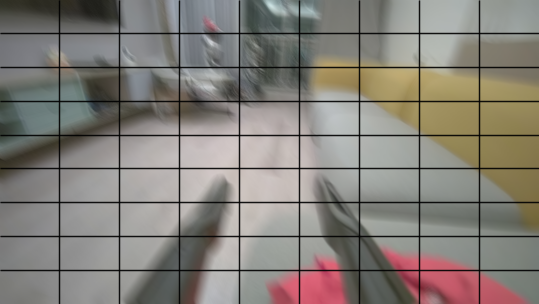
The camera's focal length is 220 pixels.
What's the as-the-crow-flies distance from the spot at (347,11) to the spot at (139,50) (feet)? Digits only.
9.1

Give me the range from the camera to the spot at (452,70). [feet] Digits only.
5.0

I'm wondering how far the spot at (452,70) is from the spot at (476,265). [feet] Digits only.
5.4

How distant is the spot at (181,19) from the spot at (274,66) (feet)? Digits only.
5.2

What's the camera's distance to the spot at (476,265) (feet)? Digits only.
1.3

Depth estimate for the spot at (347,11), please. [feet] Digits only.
10.0

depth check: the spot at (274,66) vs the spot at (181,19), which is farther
spot at (274,66)

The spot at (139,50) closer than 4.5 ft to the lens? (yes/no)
no

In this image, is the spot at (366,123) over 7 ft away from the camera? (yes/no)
no

